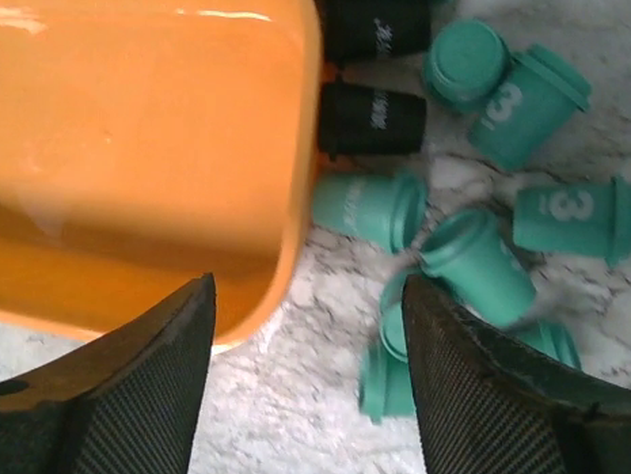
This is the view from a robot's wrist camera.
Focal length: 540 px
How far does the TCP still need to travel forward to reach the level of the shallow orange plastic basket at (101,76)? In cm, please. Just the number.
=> 15.2
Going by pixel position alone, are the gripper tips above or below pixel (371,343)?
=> above
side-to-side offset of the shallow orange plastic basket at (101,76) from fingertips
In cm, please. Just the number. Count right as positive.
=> -10.5
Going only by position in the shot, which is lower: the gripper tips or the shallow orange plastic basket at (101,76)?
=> the gripper tips
